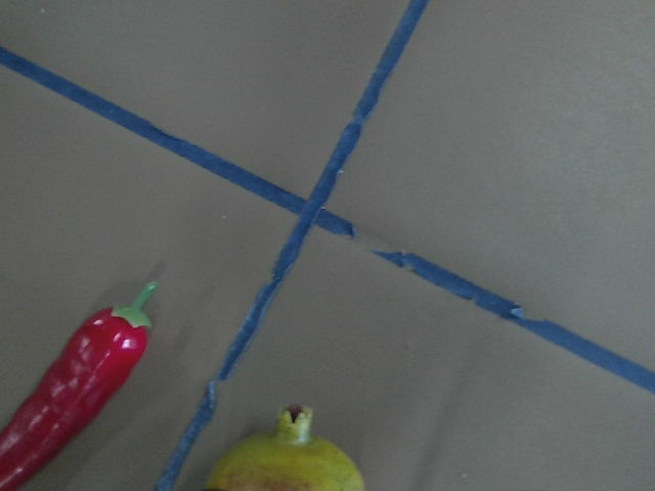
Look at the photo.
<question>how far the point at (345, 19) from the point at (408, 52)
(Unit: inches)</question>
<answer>Straight line: 1.7 in.</answer>
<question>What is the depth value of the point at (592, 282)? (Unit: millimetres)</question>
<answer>It's about 255 mm away.</answer>
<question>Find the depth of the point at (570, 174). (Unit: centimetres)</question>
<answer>Approximately 26.5 cm.</answer>
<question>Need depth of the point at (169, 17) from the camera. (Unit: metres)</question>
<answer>I'd estimate 0.292 m.</answer>
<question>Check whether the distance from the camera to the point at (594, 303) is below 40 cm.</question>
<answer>Yes.</answer>
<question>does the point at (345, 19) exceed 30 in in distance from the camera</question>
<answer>No.</answer>
